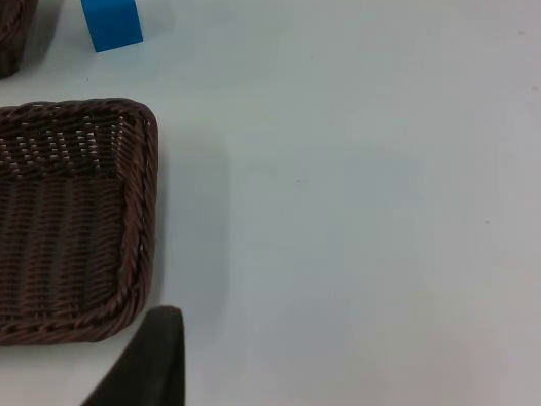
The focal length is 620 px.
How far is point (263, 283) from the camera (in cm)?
43.9
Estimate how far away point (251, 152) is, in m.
0.517
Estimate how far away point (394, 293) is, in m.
0.424
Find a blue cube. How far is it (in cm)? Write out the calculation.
Location: (110, 10)
Edges: (85, 18), (136, 6)
Span in pixels = sqrt((136 - 85)^2 + (18 - 6)^2) = 52 px
True span: about 4.9 cm
Depth = focal length * true span / span in pixels = 620 * 4.9 / 52 = 58.4 cm
